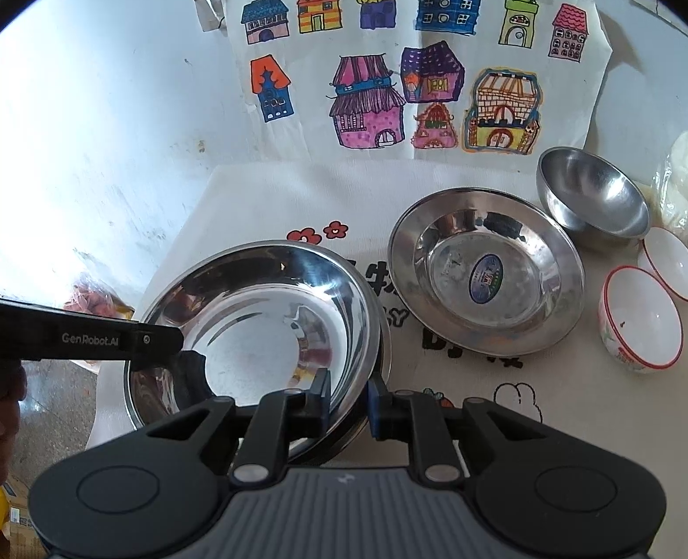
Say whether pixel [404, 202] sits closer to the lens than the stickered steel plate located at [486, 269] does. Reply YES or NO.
NO
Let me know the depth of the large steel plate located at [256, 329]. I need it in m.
0.183 metres
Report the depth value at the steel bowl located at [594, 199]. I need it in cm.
23.5 centimetres
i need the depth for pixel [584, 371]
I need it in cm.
16.7 centimetres
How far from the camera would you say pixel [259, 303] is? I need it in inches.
7.5 inches
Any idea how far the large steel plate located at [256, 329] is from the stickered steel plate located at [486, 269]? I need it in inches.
6.7 inches
